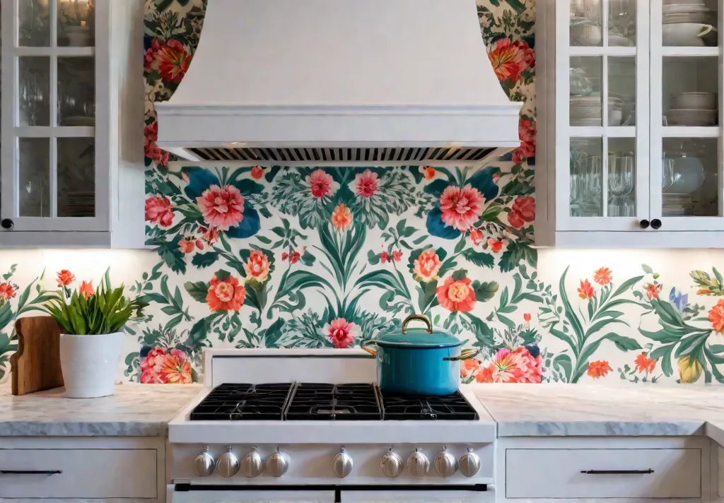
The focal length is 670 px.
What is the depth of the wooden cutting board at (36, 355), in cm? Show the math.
Edge pixels: (35, 316), (35, 392)
True size ≈ 24.6 cm
Size in the image = 392 - 316 = 76 px
Depth = focal length · true size / size in the image = 670 · 24.6 / 76 = 216.9 cm
